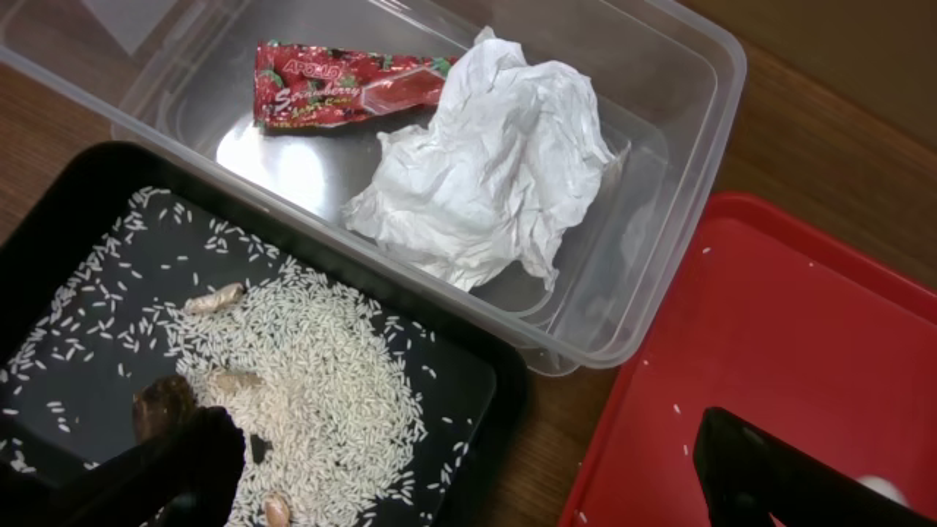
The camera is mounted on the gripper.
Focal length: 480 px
When you look at this photo, can you tell me which of the two, the red tray @ column 792, row 341 or the tissue, is positioned farther away from the camera that took it? The red tray
Estimate how far the red wrapper @ column 324, row 87 lies from the black tray @ column 476, row 394 in the physical scene. In cm, please. A rough figure will do. 21 cm
